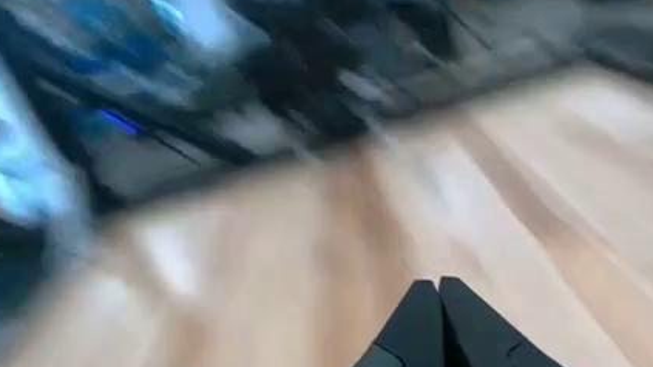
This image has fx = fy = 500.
(1) Find which of the surface at (550, 275) and the surface at (13, 272) lies farther from the camera. Reply in plain English.
Solution: The surface at (13, 272) is deeper.
(2) Can you estimate how far the surface at (522, 202) is from the surface at (550, 275)? Reply in plain English.
Solution: My estimate is 11.5 cm.
(3) Which lies at the greater depth: the surface at (128, 148) or the surface at (522, 202)? Reply in plain English.
Solution: The surface at (128, 148) is more distant.
(4) Say the depth of the surface at (477, 306). Reply in plain English.
Solution: I'd estimate 8.5 cm.
(5) Tell me how far it is between the surface at (13, 272) and the surface at (128, 148). Reply in plain English.
Solution: Straight line: 25.4 cm.
(6) Between the surface at (31, 235) and the surface at (111, 296), what's the distance? Reply in plain English.
Solution: It's about 34.7 cm.
